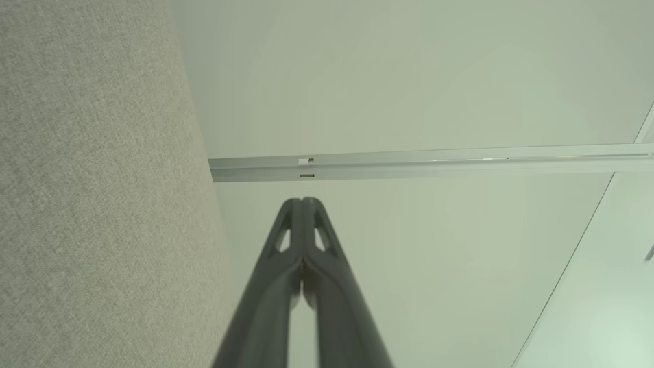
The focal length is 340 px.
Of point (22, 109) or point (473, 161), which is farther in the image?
point (473, 161)

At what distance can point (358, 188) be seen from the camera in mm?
816

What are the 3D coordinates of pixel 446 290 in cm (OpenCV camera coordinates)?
(35.1, 31.2, 100.7)

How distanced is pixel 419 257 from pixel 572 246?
38.1 centimetres

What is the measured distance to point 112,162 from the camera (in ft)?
0.709

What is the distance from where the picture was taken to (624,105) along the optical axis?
0.698m

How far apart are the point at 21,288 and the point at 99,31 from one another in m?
0.168

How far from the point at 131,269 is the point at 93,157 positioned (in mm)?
90

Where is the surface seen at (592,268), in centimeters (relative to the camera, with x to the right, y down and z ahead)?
(71.7, 23.0, 94.4)

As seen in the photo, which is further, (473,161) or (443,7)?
(473,161)

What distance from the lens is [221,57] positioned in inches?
25.22

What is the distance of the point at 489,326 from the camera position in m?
1.086

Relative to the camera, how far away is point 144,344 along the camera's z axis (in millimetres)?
246

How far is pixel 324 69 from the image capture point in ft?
2.166

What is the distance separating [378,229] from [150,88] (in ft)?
2.312

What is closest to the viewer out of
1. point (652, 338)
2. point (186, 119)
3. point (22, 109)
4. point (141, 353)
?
point (22, 109)

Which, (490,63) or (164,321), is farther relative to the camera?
(490,63)

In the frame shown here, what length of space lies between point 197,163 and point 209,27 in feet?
1.187

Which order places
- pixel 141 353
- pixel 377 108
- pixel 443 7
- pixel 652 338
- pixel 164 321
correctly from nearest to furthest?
pixel 141 353 → pixel 164 321 → pixel 443 7 → pixel 377 108 → pixel 652 338

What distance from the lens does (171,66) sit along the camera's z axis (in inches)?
12.76

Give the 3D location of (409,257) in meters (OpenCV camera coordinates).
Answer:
(0.227, 0.201, 0.936)

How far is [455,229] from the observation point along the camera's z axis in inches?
34.70

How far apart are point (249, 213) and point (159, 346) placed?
23.57 inches
